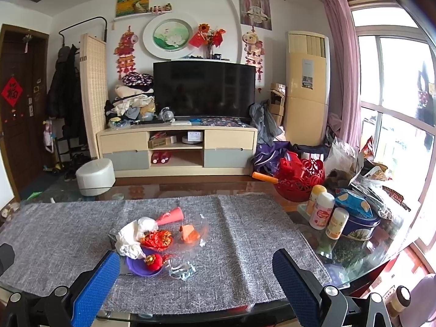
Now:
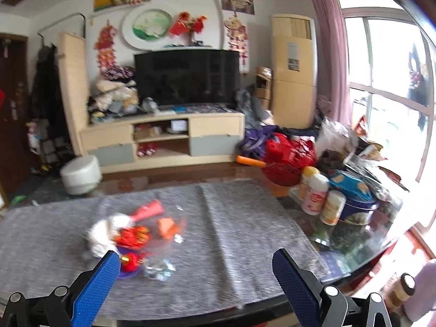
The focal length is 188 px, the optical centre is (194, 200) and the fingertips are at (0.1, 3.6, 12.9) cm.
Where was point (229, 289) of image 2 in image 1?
[243, 290]
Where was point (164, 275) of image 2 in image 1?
[185, 275]
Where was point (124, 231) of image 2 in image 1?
[150, 234]
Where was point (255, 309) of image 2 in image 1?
[265, 309]
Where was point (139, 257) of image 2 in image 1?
[163, 258]
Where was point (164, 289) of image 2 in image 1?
[186, 287]
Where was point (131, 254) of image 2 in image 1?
[156, 254]
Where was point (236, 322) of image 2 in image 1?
[243, 323]
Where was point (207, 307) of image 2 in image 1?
[224, 304]
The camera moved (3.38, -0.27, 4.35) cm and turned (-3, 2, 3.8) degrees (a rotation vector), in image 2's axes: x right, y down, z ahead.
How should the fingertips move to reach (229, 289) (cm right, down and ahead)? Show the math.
Same point in image 1: (243, 290)
Lens distortion: too large to triangulate
Depth ≈ 28.7 cm
Right of the camera ≈ 5.8 cm
Down from the camera ≈ 15.0 cm
From the fingertips = (right, down, depth) − fingertips = (5.8, 15.0, 28.7) − (0.1, 3.6, 12.9) = (5.7, 11.4, 15.8) cm
Between the fingers? no
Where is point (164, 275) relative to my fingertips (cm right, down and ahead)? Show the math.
Same point in image 1: (185, 275)
Lens distortion: too large to triangulate
Depth ≈ 32.0 cm
Right of the camera ≈ -5.6 cm
Down from the camera ≈ 13.8 cm
From the fingertips = (right, down, depth) − fingertips = (-5.6, 13.8, 32.0) − (0.1, 3.6, 12.9) = (-5.7, 10.2, 19.1) cm
Between the fingers? no
